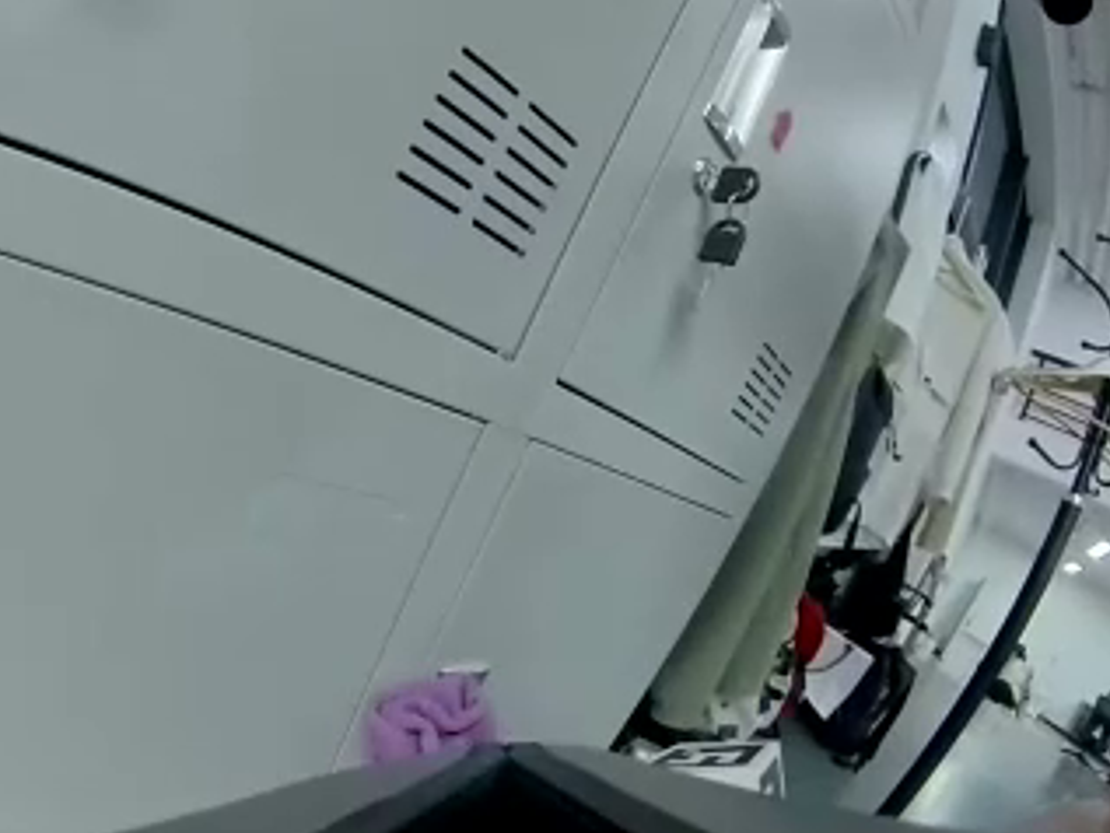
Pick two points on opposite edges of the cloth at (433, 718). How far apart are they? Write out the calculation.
True size ≈ 7.0 cm
Edges: (364, 735), (487, 705)
Apparent size = √((487 − 364)² + (735 − 705)²) = 127 px
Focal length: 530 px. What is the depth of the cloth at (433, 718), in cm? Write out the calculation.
Depth = focal length × true size / apparent size = 530 × 7.0 / 127 = 29.2 cm
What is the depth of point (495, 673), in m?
0.34
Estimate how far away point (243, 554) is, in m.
0.20
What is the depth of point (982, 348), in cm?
94.4
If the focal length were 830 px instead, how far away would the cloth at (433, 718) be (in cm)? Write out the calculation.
Depth = focal length × true size / apparent size = 830 × 7.0 / 127 = 45.7 cm
